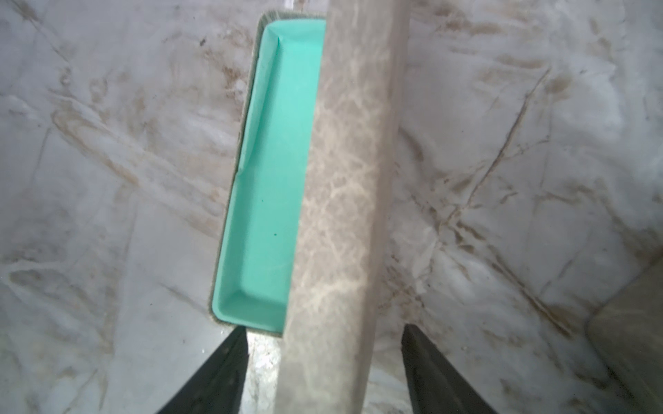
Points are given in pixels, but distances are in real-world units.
**How far apart, point to point, are point x=239, y=165 and point x=544, y=391?**
~19.2 centimetres

**How far apart, point to point, are point x=546, y=311 and point x=280, y=109?**
~17.9 centimetres

**How far apart, point to point, are point x=73, y=280 and point x=222, y=72?**
~14.7 centimetres

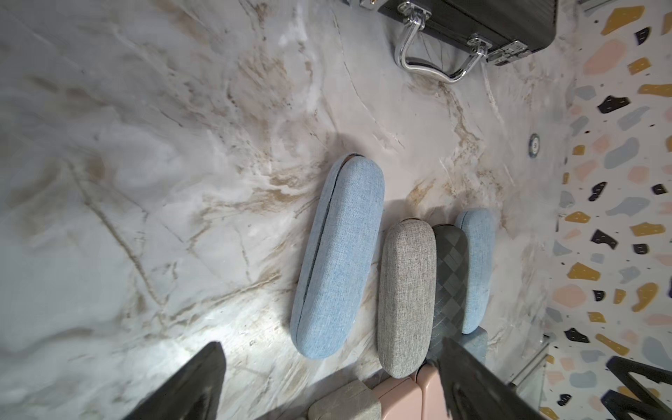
**How far apart, point to point, are point x=547, y=407 and point x=455, y=302?**
~69.5 centimetres

**How far apart, point to point, are point x=82, y=264 and point x=105, y=395?**
~7.7 centimetres

**How far apart, point to point, are point x=455, y=271 and point x=91, y=147?**
~31.6 centimetres

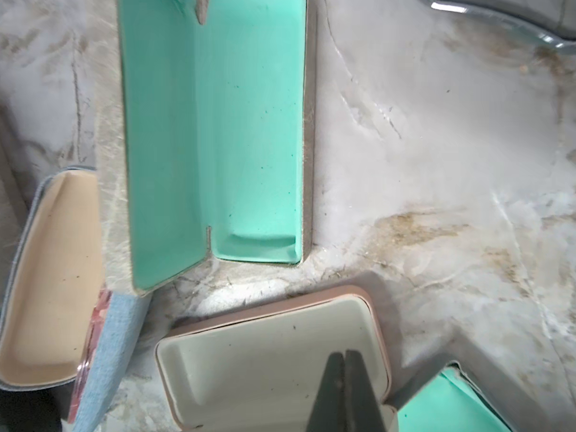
**How far apart, point to point, are point x=136, y=332 and point x=241, y=321?**
~6.7 centimetres

**How far apart, point to point, are point x=131, y=333 and point x=378, y=313?**
~15.5 centimetres

**How far apart, point to point, are point x=468, y=35 and point x=358, y=264?**
~14.7 centimetres

